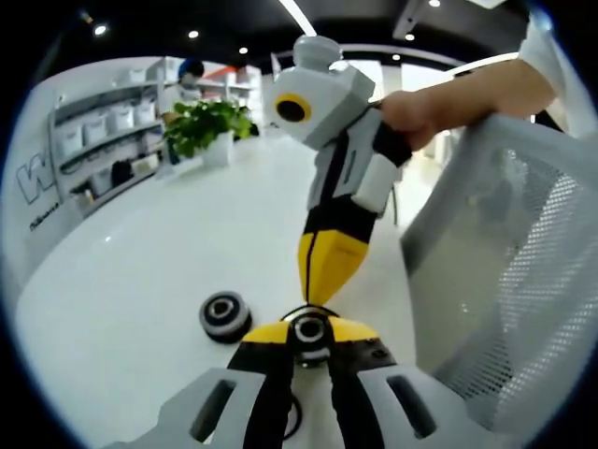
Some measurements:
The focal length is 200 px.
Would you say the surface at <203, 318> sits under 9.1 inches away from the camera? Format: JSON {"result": true}
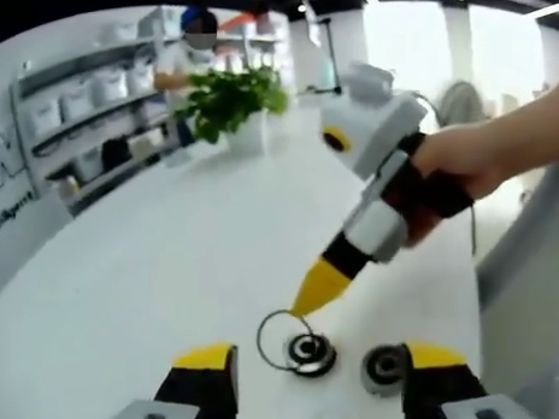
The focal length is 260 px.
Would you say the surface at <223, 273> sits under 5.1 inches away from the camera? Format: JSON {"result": false}
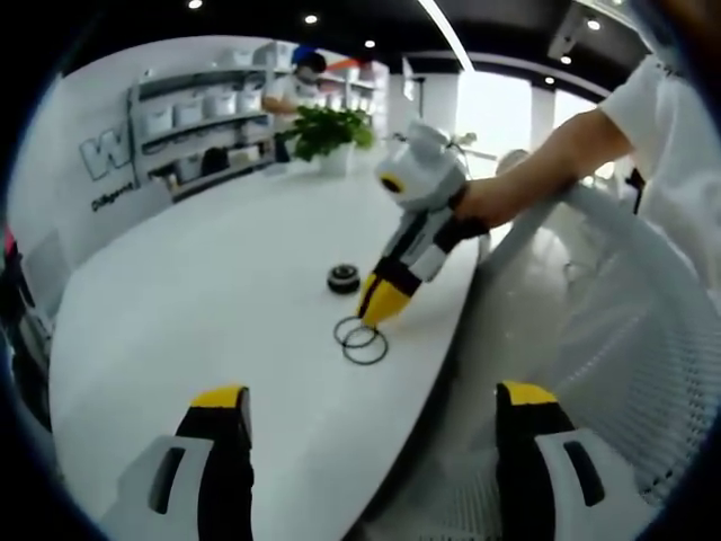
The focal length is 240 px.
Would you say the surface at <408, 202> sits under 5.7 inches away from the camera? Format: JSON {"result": false}
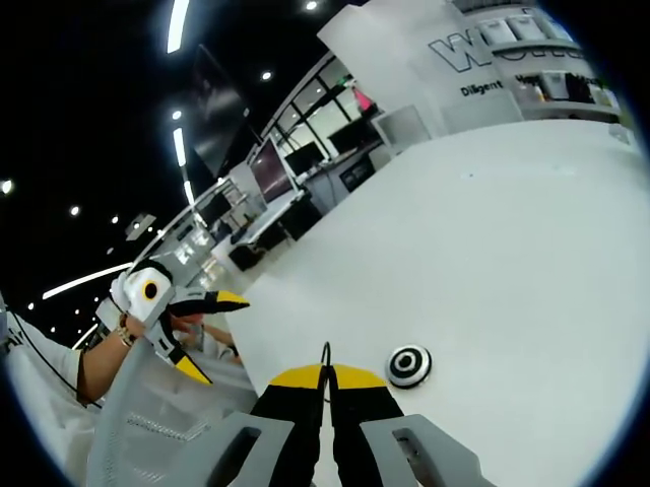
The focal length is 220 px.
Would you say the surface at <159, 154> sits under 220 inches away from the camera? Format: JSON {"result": true}
